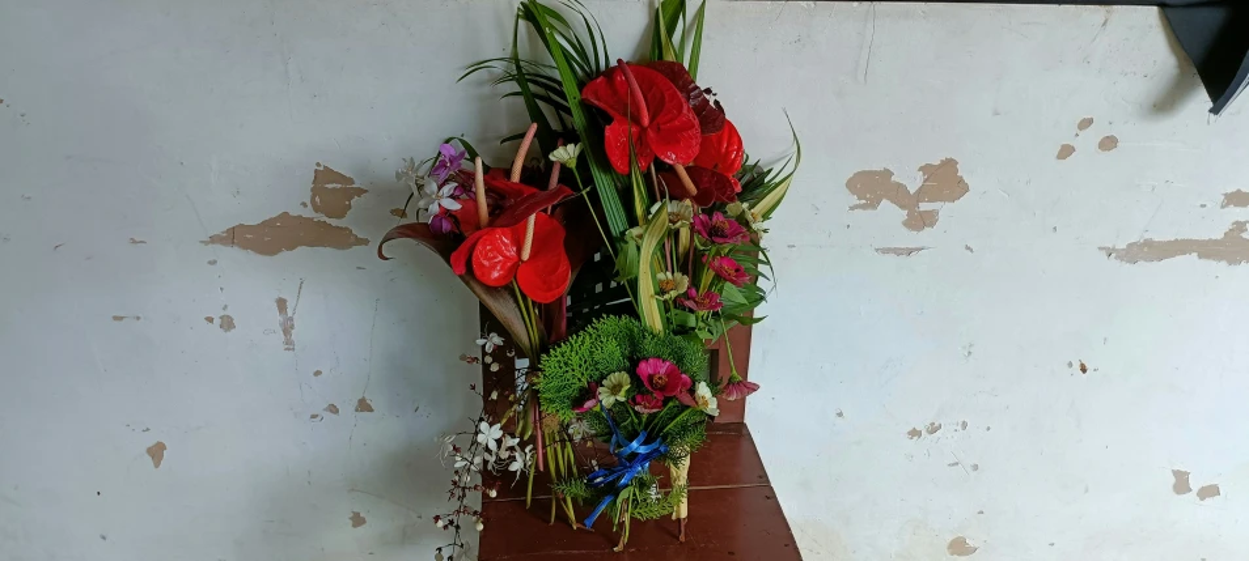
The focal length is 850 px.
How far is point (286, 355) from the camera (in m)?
1.284
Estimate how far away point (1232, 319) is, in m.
1.375
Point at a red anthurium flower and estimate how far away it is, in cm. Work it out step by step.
Position in the image: (508, 262)
Edge pixels: (453, 253), (571, 267)
Apparent size = √((571 − 453)² + (267 − 253)²) = 119 px
Real size ≈ 13.8 cm
Distance from the camera = focal length × real size / apparent size = 850 × 13.8 / 119 = 98.6 cm
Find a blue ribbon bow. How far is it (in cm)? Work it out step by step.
Position in the image: (623, 464)
Edge pixels: (585, 526), (644, 430)
Apparent size = √((644 − 585)² + (526 − 430)²) = 113 px
Real size ≈ 13.3 cm
Distance from the camera = focal length × real size / apparent size = 850 × 13.3 / 113 = 100.0 cm
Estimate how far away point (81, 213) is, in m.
1.208
